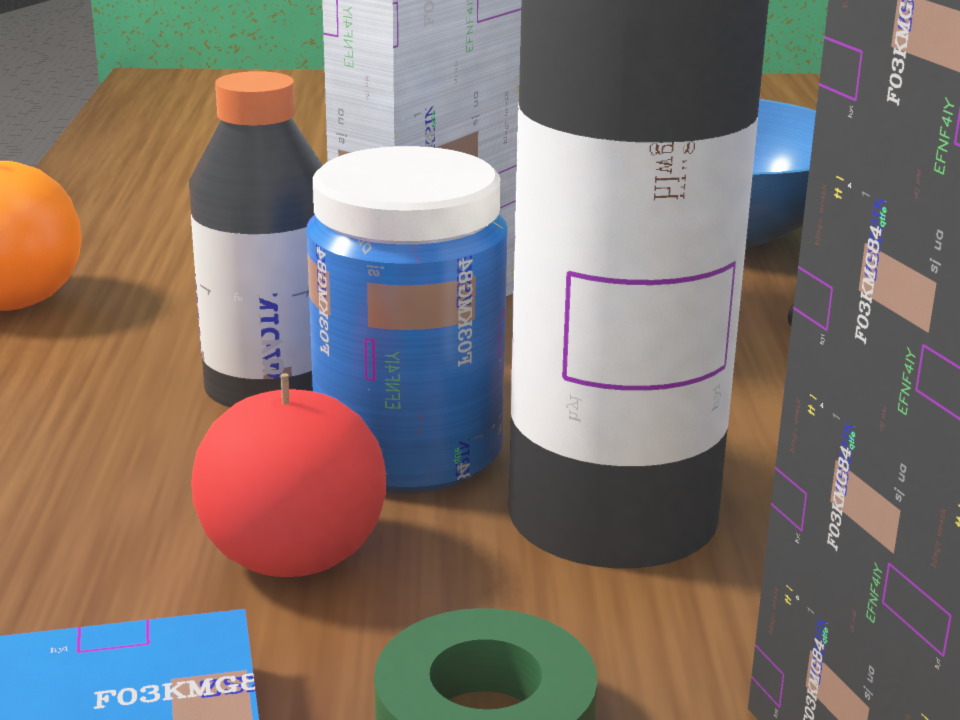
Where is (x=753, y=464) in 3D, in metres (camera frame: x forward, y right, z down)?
(0.571, 0.105, 0.040)

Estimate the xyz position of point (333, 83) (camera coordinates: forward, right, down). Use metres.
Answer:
(0.619, -0.061, -0.115)

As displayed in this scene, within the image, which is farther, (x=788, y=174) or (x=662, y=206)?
(x=788, y=174)

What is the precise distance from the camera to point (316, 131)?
955mm

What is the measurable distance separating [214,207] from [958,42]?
330 mm

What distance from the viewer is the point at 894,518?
35.6 cm

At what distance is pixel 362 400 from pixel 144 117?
0.51 metres

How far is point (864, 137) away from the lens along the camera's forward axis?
0.34 m

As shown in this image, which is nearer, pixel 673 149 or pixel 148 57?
pixel 673 149

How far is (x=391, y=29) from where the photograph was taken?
0.59 meters

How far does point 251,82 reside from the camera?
0.57 m

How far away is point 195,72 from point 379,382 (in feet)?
2.05

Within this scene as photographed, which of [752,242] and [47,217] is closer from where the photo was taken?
[47,217]

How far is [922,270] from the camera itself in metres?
0.33

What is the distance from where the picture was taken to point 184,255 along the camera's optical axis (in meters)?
0.76

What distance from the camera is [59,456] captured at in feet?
1.87

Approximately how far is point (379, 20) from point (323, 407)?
0.19 metres
